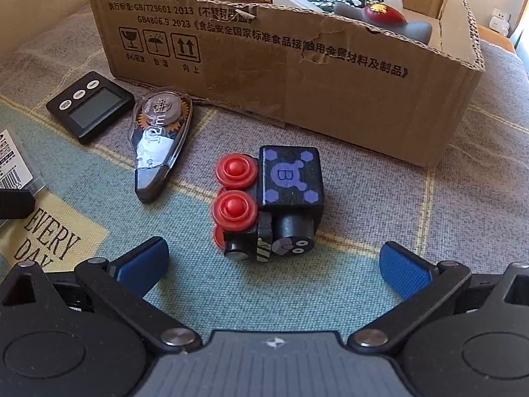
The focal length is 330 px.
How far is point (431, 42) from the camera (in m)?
0.270
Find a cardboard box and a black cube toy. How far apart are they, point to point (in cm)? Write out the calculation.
Cardboard box: at (350, 80), depth ≈ 15.9 cm
Black cube toy: at (267, 207), depth ≈ 13.7 cm
Gap in the image plane ≈ 7.4 cm
Depth gap = 15.9 - 13.7 = 2.2 cm
Straight-line distance = √(gap in the image plane² + depth gap²) = √(7.4² + 2.2²) = 7.7 cm
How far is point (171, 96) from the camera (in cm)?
20.6
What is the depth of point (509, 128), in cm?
22.0
